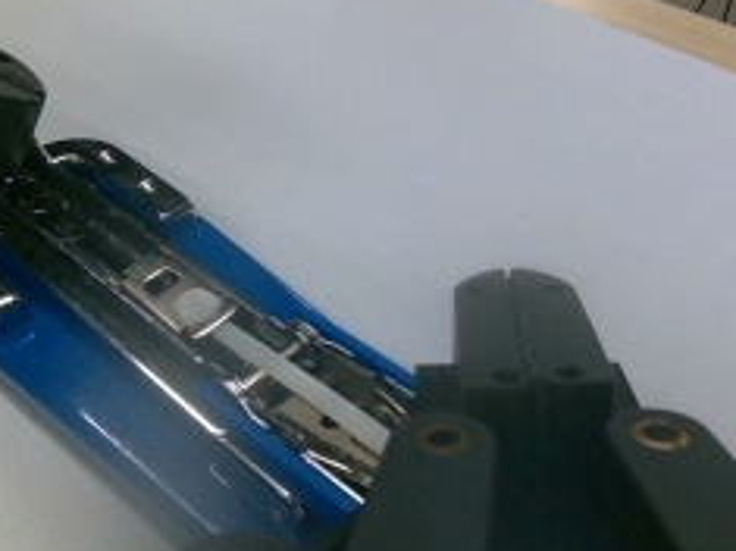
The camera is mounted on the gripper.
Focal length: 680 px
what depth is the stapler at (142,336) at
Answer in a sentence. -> The distance between the lens and the stapler at (142,336) is 13.5 centimeters.
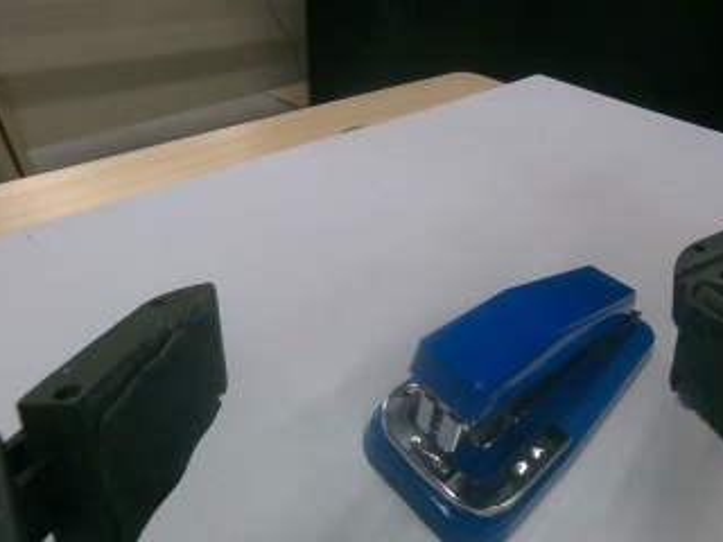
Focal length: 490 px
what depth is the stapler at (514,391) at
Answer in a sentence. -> The distance between the lens and the stapler at (514,391) is 13.2 centimeters.
